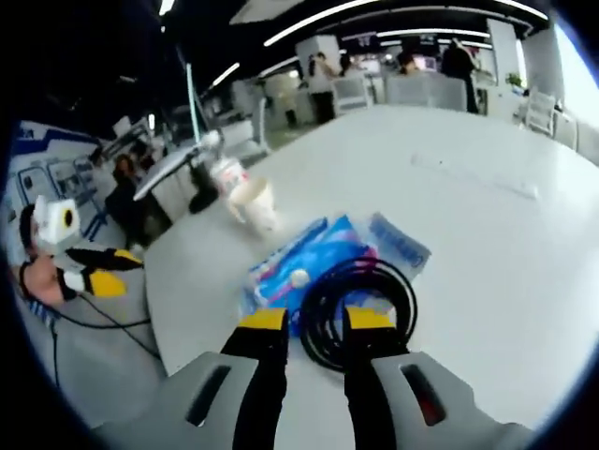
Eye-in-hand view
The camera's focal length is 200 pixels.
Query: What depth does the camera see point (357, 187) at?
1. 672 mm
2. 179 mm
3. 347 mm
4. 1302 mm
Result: 3.
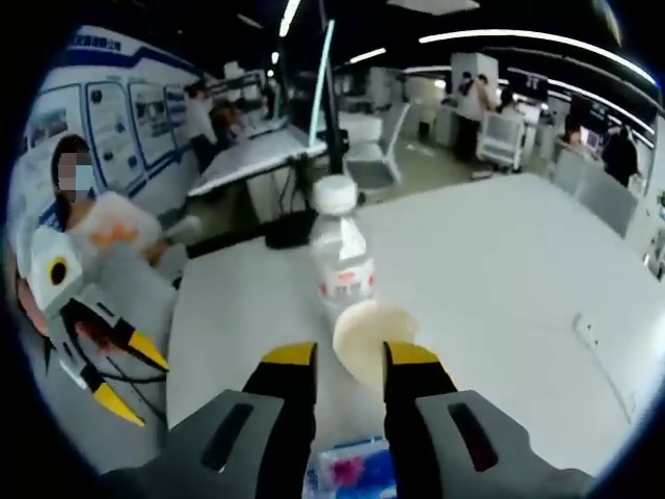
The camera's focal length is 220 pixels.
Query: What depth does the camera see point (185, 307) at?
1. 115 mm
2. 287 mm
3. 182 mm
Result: 2.
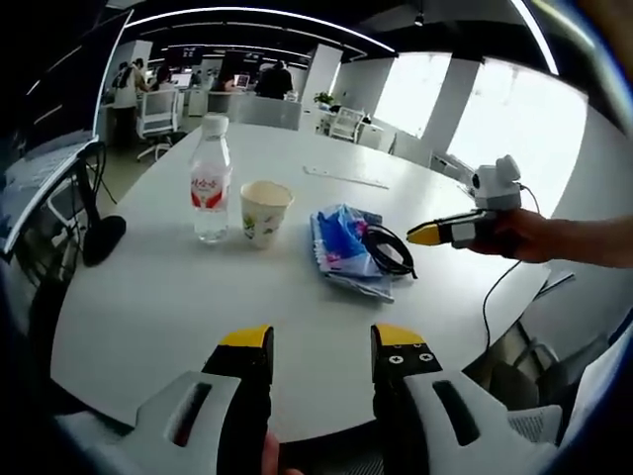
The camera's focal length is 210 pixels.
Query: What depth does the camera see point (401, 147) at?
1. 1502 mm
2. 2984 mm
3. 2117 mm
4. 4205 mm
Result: 1.
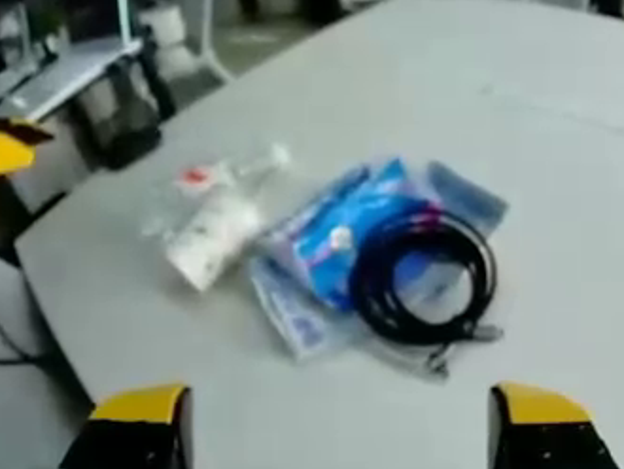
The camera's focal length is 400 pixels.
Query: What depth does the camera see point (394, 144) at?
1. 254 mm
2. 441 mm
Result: 2.
